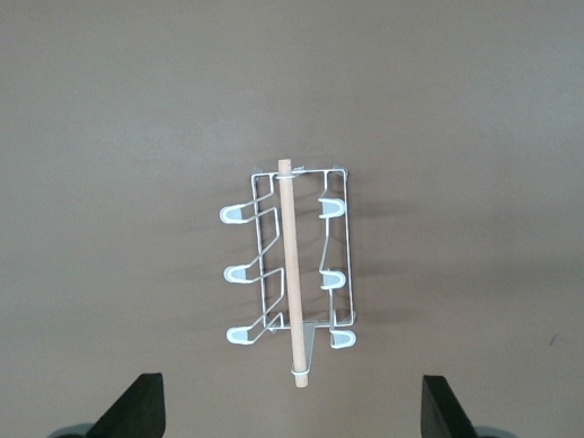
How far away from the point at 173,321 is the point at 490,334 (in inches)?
18.89

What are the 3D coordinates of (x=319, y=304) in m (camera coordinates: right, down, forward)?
(0.042, 0.128, 0.647)

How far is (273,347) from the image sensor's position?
26.09 inches

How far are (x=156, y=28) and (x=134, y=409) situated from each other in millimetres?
609

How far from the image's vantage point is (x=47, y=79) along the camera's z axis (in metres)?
0.651

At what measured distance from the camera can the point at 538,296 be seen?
0.609 meters

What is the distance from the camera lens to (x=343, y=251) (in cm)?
63.2

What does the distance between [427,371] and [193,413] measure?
374 millimetres

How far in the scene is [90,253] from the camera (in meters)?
0.675

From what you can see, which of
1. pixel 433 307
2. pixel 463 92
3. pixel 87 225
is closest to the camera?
pixel 463 92

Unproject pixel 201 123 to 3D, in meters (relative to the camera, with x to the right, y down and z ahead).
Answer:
(-0.128, -0.135, 0.635)

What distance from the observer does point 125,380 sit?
0.695 meters

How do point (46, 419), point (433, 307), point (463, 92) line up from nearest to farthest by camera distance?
point (463, 92), point (433, 307), point (46, 419)

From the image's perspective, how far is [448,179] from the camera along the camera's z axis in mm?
605

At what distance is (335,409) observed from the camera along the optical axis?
26.12 inches

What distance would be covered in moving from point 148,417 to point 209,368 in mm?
572

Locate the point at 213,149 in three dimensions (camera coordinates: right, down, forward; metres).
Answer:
(-0.111, -0.099, 0.638)

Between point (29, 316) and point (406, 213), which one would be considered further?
point (29, 316)

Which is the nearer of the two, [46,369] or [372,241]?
[372,241]

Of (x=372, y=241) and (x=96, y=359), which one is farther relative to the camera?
(x=96, y=359)

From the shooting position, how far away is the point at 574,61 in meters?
0.569

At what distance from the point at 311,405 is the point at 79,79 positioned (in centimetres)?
59.2

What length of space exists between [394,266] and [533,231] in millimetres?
205
